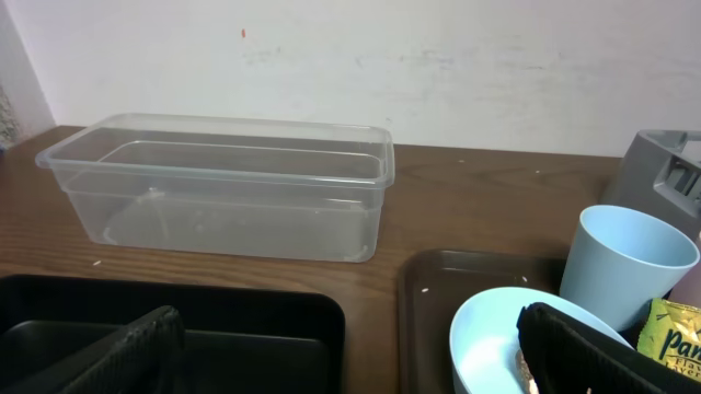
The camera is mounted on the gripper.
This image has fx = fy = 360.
how far till the fingertips are even with the light-blue cup
Round it.

About 13 cm, forward only.

How far ahead along the tool axis is the tub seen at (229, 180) from the TCP? Round it.

Estimated 21 cm.

Should the hand be moved left or right to match up with the light-blue cup?

The light-blue cup? right.

sideways offset the tub vs gripper
Round it.

It comes to 11 cm left.

